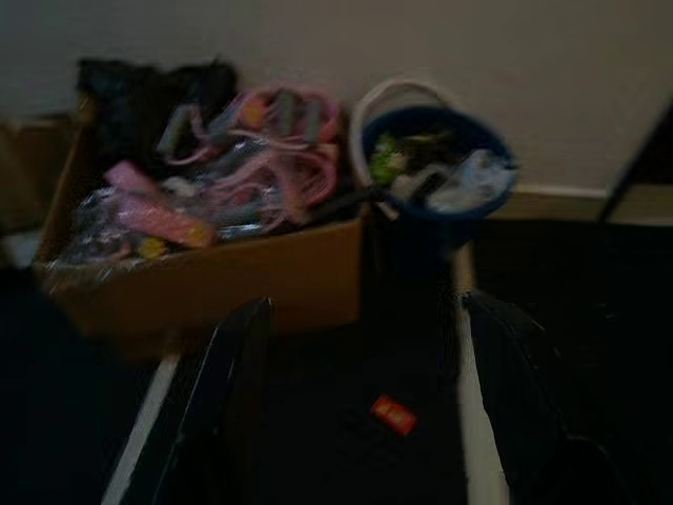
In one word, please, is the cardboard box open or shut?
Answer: Open
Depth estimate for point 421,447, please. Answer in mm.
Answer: 797mm.
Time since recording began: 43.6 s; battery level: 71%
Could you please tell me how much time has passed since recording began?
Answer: It has been 43.6 seconds since recording began.
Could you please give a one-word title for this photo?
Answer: Clutter
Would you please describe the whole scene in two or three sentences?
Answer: In a dimly lit, slightly blurry view, a cardboard box full of pink and grey items and clear plastic stands against a pale wall, next to a dark blue bucket with assorted things inside. A small red item lies on the dark floor, which has pale lines on it. Two dark gripper fingers reach in from the bottom of the view.
